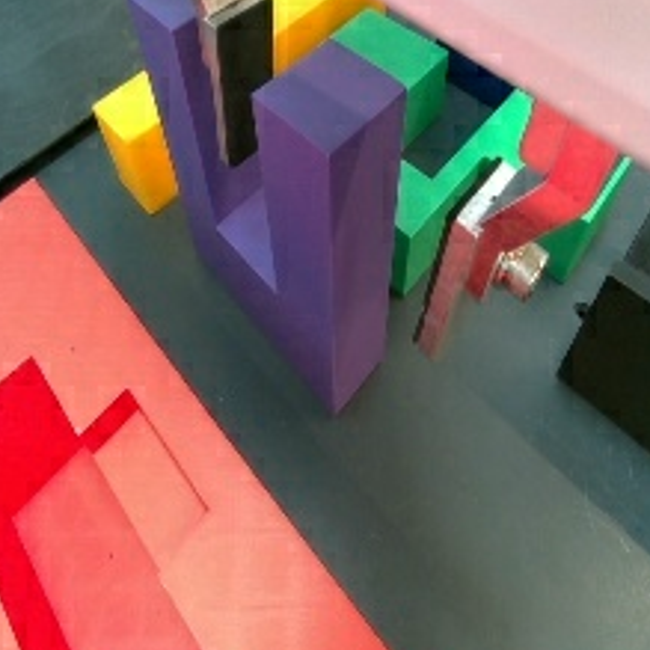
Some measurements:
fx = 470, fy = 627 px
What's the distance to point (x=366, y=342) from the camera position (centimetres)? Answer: Maybe 19.4 centimeters.
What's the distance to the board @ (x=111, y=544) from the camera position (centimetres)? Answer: Maybe 16.2 centimeters.
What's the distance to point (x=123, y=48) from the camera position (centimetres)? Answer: Maybe 29.0 centimeters.
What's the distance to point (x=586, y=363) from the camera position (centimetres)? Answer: Maybe 18.3 centimeters.
